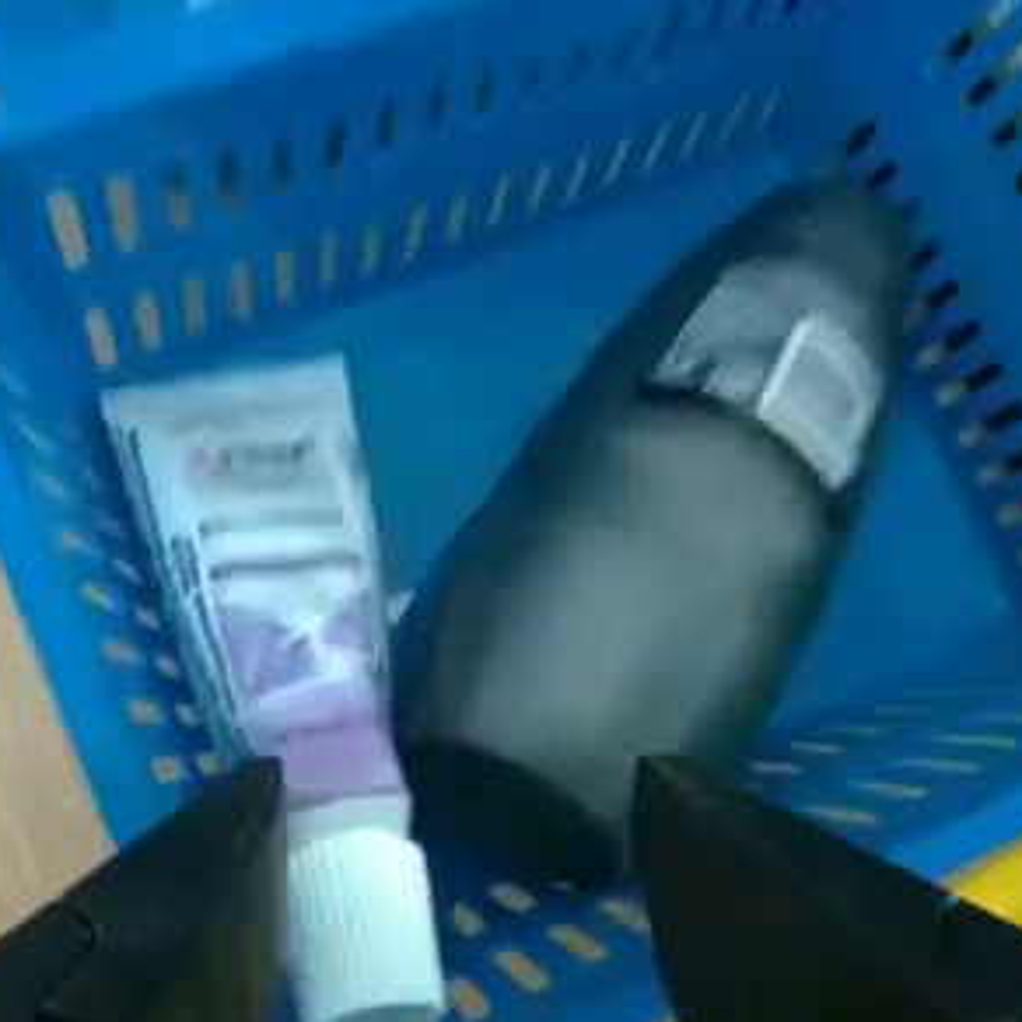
How much is the width of the dark grey bottle? -> It measures about 42 mm.
depth of the white tube -> I'd say 145 mm.
What is the distance between the camera and the dark grey bottle? -> I'd say 130 mm.
